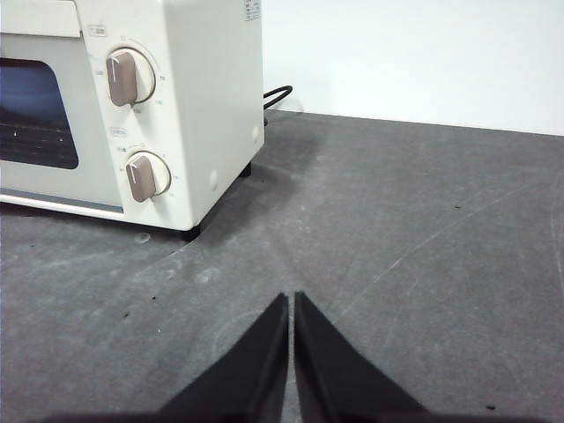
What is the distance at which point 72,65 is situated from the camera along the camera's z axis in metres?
0.285

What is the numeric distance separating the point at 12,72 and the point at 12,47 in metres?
0.023

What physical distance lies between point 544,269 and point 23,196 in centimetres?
46.8

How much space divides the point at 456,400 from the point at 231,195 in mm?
296

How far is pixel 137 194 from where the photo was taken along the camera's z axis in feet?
0.994

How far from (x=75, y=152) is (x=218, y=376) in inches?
12.12

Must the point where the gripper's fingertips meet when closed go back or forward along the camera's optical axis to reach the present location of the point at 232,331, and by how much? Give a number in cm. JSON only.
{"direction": "forward", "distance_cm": 15.3}

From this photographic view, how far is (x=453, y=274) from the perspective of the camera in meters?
0.335

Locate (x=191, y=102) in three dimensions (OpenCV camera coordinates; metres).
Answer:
(-0.073, -0.081, 0.298)

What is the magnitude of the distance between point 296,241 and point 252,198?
9.4 centimetres

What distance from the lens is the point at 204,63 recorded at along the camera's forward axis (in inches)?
12.17

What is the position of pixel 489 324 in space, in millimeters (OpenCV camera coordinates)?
(144, 83, 288)

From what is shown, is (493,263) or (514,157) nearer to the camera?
(493,263)

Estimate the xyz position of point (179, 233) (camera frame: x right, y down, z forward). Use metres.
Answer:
(-0.103, 0.022, 0.375)

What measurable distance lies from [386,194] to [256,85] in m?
0.190

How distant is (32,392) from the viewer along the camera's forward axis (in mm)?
233

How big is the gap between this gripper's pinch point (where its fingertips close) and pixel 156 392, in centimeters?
15.8

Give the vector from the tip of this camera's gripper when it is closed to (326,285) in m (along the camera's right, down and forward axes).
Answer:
(0.029, 0.031, 0.197)

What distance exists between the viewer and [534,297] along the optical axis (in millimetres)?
313

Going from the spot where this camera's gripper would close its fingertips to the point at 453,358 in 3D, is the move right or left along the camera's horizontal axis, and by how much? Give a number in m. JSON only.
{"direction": "right", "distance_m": 0.106}

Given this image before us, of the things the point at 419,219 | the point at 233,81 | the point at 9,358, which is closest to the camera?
the point at 9,358

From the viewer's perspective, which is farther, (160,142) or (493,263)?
(493,263)

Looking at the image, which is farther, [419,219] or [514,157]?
[514,157]

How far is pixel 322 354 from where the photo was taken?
0.084m

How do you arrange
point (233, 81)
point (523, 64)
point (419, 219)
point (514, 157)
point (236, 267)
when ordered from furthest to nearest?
point (523, 64) → point (514, 157) → point (419, 219) → point (233, 81) → point (236, 267)

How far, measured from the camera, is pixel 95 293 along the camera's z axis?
0.305 metres

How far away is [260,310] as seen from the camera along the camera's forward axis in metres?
0.295
